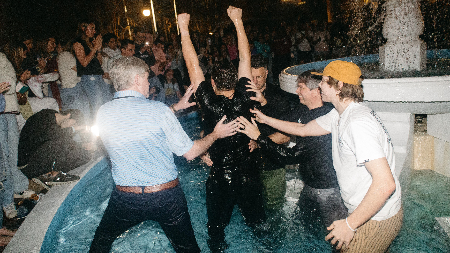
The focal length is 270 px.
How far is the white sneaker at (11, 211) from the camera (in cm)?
340.4
